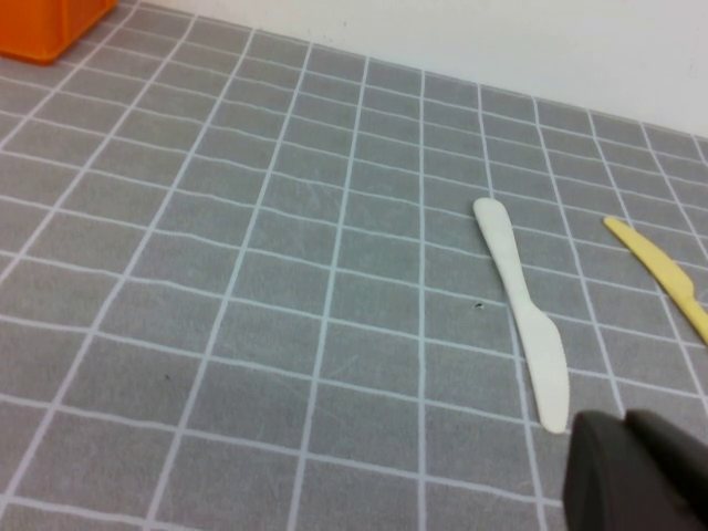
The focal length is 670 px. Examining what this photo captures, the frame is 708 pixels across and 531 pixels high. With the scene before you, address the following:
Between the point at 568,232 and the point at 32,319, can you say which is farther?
the point at 568,232

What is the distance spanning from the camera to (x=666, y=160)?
54.2 cm

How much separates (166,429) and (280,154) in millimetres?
216

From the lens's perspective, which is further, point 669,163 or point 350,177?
point 669,163

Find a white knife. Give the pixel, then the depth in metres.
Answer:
(520,311), 0.364 metres

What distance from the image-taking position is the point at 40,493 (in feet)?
0.781

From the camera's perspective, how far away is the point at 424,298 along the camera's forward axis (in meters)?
0.359

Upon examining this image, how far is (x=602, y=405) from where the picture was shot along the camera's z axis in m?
0.330

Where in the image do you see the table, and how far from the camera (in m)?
[276,332], 0.318 m

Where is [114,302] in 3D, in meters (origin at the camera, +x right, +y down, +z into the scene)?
(-0.109, 0.010, 0.309)

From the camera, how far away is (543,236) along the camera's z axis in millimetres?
427

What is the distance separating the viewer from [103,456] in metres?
0.254

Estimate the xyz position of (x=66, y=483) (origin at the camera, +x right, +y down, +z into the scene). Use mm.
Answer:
(-102, 73, 243)

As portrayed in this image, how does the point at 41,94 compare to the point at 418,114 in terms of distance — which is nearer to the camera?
the point at 41,94

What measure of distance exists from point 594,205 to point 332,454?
288 millimetres

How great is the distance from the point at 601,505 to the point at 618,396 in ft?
0.883

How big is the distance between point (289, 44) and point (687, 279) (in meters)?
0.347

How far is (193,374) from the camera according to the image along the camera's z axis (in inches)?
11.41

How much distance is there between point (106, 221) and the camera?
0.348 m
